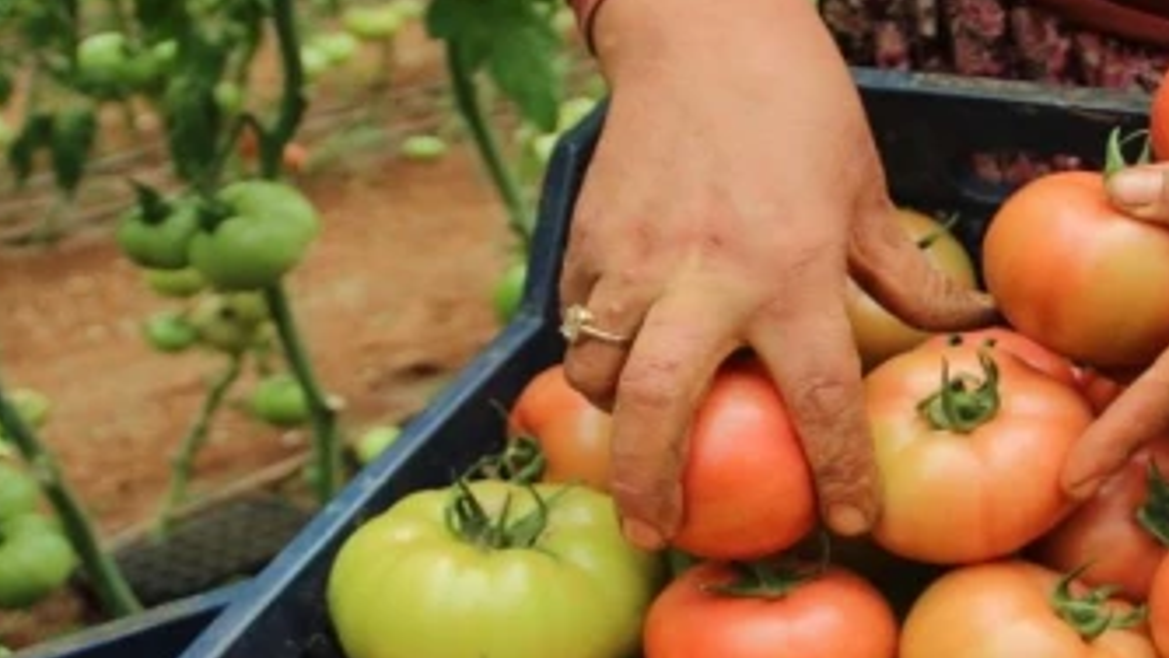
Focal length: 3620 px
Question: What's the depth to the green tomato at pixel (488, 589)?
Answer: 90.7 centimeters.

